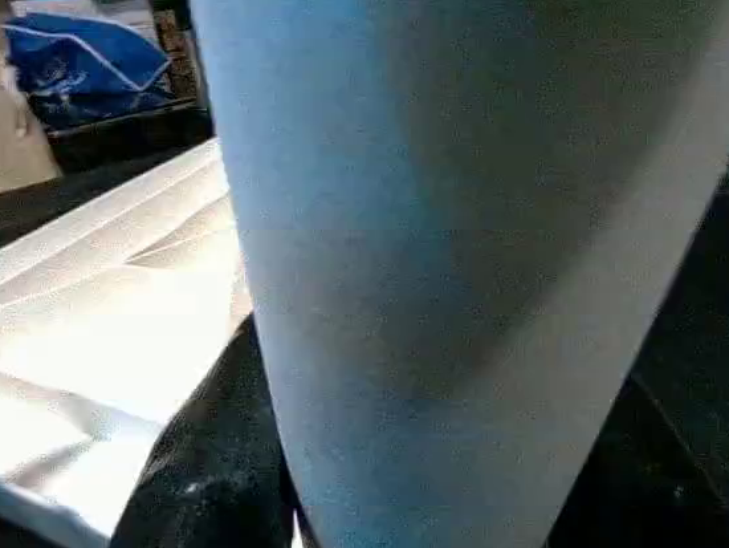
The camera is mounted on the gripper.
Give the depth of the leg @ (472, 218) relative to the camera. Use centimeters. 4.5 centimeters
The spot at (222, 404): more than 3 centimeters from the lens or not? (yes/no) yes
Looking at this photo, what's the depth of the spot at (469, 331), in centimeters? 5.1 centimeters
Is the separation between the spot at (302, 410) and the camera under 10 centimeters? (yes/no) yes
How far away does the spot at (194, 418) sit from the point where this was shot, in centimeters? 6.9 centimeters
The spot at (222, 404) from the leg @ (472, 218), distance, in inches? 1.8 inches
